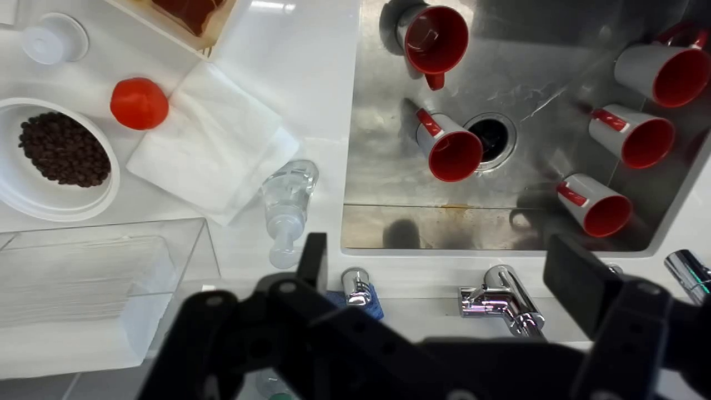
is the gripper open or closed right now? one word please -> open
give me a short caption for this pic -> red and white mugs in a sink
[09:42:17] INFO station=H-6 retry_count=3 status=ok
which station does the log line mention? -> the log line mentions station H-6.
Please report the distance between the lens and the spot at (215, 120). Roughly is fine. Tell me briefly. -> Close to 20 in.
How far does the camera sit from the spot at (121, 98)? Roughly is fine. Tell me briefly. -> That's 18 in.
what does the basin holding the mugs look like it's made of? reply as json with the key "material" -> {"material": "metal"}
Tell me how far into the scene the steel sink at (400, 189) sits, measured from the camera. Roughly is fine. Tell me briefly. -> The depth is 31 in.
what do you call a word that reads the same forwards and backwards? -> it's called a palindrome.
